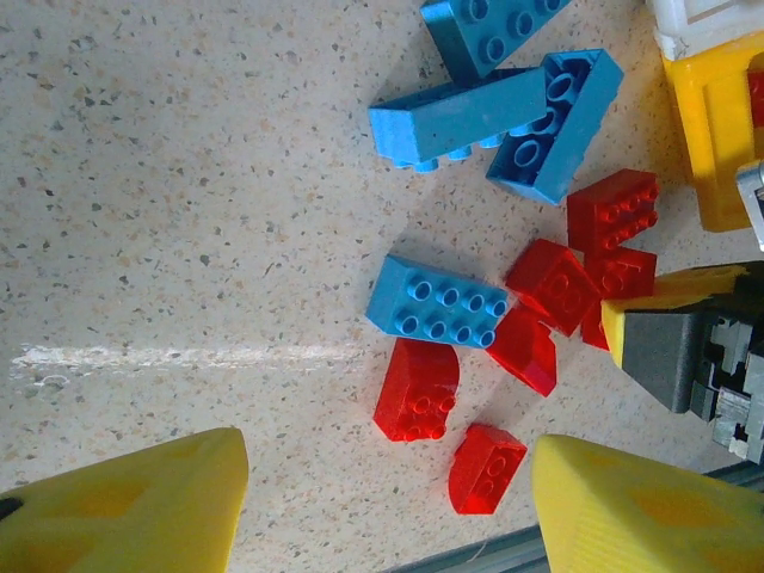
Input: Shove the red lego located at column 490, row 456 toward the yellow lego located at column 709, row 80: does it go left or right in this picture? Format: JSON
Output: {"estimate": "right"}
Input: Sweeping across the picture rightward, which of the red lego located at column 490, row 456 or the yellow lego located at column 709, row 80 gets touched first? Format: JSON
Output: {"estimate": "the red lego"}
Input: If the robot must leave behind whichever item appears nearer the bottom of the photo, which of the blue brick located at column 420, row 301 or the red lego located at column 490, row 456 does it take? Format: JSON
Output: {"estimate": "the blue brick"}
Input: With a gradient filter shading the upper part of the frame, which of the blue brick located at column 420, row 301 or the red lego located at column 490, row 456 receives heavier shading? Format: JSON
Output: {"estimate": "the blue brick"}
